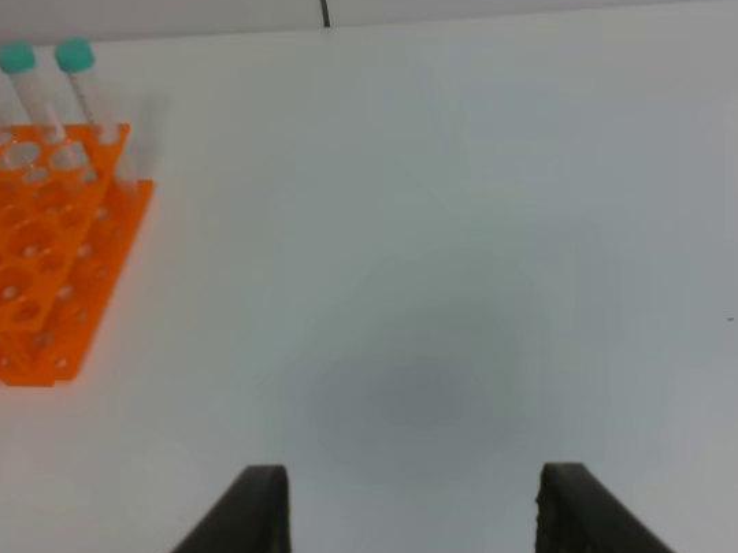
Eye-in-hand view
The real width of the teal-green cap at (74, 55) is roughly 0.019 m.
